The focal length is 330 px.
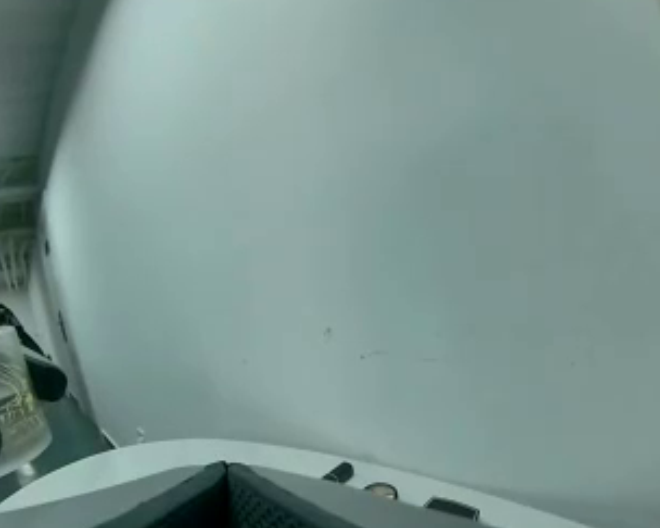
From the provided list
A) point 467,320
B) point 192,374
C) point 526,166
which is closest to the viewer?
point 526,166

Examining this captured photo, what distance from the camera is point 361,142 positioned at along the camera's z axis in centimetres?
43.8

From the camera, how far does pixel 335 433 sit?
52.5cm

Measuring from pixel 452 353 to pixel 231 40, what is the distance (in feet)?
2.060

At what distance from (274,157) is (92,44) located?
1.196 m

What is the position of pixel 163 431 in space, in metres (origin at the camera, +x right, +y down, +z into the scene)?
(-0.614, 0.644, 1.039)

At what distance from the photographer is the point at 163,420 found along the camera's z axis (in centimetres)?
102.2

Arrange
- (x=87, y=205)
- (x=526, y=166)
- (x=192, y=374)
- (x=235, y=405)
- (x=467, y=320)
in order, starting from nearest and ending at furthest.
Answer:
(x=526, y=166) < (x=467, y=320) < (x=235, y=405) < (x=192, y=374) < (x=87, y=205)

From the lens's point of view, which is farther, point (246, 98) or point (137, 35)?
point (137, 35)

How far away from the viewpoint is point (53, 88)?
1.499 metres

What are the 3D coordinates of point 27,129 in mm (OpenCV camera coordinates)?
(-2113, -1109, 1697)

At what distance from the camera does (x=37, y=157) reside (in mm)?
2047

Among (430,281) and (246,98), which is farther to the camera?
(246,98)

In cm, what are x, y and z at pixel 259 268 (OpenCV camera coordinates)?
(-12.6, 0.6, 58.8)

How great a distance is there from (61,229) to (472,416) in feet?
7.865

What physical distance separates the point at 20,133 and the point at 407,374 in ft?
9.474

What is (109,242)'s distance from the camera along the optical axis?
1096 mm

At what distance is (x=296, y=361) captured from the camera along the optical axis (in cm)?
56.2

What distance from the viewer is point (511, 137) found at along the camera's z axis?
0.335m

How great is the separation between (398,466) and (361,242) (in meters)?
0.338

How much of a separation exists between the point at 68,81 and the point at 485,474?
212.8cm

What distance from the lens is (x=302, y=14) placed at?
450 millimetres

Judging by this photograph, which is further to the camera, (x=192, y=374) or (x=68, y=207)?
(x=68, y=207)
